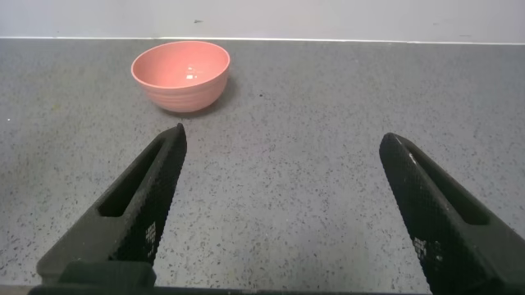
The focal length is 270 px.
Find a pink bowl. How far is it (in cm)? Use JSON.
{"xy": [181, 74], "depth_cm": 45.2}
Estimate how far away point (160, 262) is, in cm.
25.7
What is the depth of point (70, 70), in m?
0.529
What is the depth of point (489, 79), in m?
0.490
